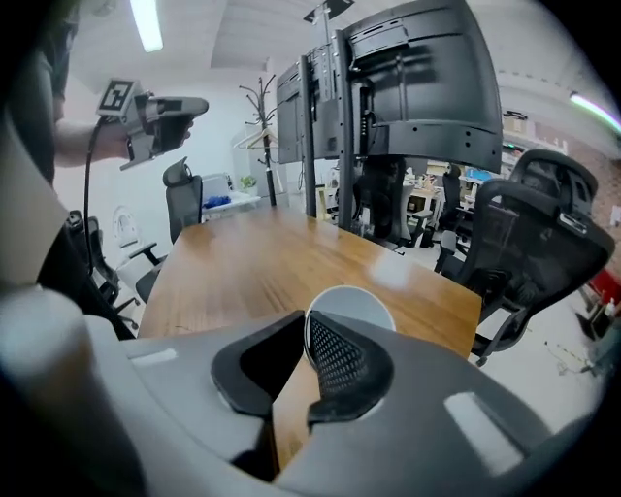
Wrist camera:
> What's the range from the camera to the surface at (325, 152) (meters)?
About 0.584 meters.
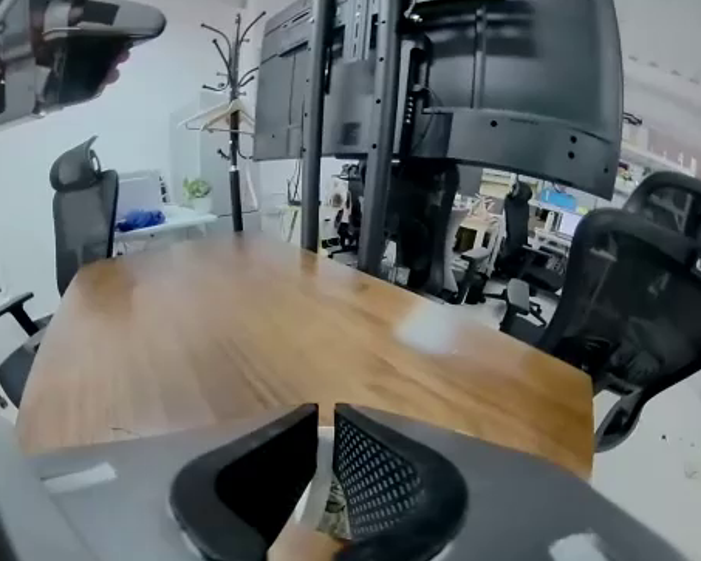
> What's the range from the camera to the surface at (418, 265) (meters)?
About 1.032 meters.
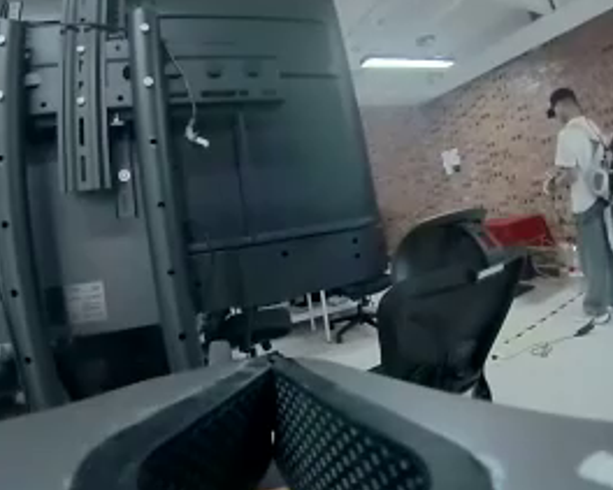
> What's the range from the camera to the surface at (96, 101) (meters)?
About 0.432 meters.
